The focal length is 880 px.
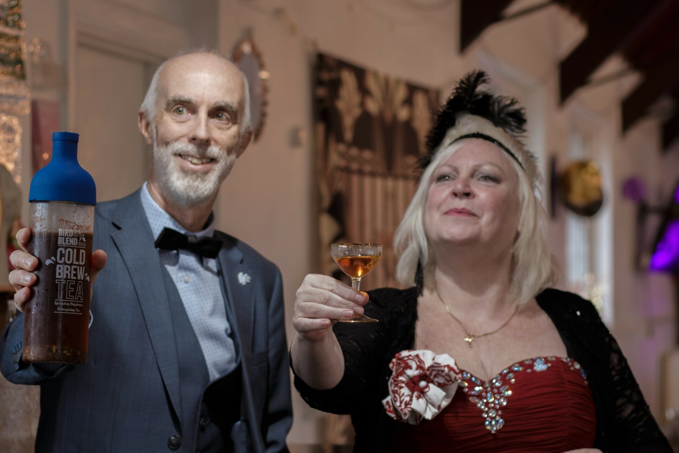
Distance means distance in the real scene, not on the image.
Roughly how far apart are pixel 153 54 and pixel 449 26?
3.38 m

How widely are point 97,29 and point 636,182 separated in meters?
9.19

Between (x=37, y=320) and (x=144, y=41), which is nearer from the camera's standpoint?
(x=37, y=320)

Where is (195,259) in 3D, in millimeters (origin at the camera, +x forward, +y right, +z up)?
(2095, -344, -79)

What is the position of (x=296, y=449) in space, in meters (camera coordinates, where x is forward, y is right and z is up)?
(2.92, -0.14, -0.75)

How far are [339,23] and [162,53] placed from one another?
5.22ft

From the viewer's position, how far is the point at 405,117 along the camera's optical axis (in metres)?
5.96

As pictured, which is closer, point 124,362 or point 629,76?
point 124,362

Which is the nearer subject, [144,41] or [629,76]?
[144,41]

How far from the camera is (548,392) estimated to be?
7.05 ft

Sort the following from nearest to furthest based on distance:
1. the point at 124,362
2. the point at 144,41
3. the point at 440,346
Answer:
the point at 124,362 → the point at 440,346 → the point at 144,41

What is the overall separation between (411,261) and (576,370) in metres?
0.53

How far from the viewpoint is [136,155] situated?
4050 mm

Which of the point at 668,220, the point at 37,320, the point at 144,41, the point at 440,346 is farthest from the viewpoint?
the point at 668,220

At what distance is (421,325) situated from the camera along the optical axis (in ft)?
7.48

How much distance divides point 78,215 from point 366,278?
375 centimetres

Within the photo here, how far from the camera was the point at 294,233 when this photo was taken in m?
4.87

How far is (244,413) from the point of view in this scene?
2.00m

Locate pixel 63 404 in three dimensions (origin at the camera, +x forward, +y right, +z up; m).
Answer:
(1.88, -0.59, -0.38)

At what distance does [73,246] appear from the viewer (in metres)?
1.59

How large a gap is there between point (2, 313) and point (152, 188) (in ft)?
2.82

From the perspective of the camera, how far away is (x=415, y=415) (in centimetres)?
206

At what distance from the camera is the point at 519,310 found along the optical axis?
2375 millimetres
